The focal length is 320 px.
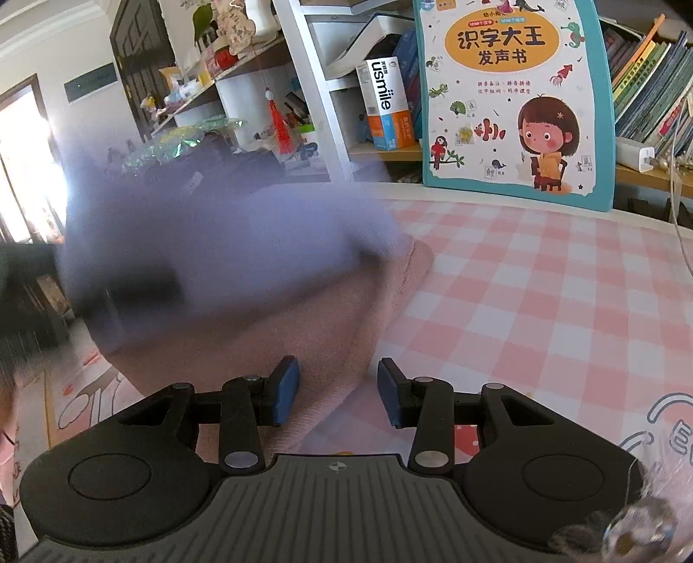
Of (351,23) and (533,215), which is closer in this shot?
(533,215)

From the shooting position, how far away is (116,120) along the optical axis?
1886mm

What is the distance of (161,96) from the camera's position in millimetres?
1498

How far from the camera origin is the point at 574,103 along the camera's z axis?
8.92 inches

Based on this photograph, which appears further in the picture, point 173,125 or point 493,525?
point 173,125

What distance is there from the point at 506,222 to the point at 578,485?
11.11 inches

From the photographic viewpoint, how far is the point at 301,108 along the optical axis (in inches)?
28.86

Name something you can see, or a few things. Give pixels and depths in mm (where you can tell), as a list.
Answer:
- white box (386, 104): 419 mm
- patterned floor mat (87, 399): 220 mm
- pink-checked table cover (542, 295): 184 mm
- folded pink knit garment (277, 342)

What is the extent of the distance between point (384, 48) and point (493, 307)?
1.473ft

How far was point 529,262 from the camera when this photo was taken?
0.217 m

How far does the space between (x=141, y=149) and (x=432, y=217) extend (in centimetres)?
77.5

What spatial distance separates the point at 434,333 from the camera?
18.9 cm

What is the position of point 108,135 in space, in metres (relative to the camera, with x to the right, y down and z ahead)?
(-1.799, -1.218, 1.885)

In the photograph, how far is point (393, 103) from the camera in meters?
0.421

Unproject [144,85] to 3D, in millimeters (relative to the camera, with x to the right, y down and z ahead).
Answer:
(-1275, -1361, 1575)

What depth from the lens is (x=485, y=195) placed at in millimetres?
336

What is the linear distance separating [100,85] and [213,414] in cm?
294.1

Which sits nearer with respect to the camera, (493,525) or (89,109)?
(493,525)
